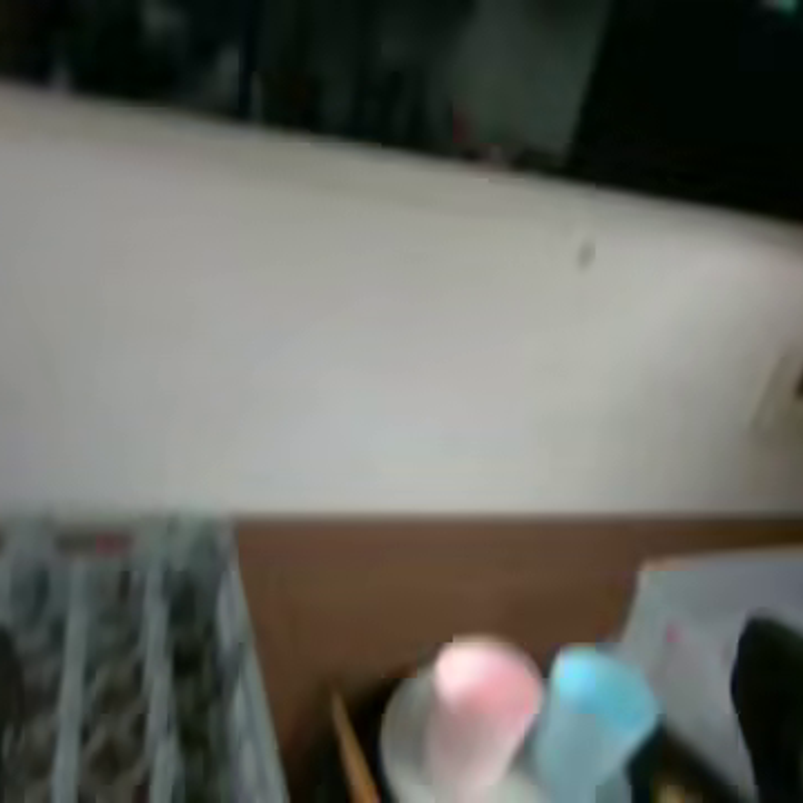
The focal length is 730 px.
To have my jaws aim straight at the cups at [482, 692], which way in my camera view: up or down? Down
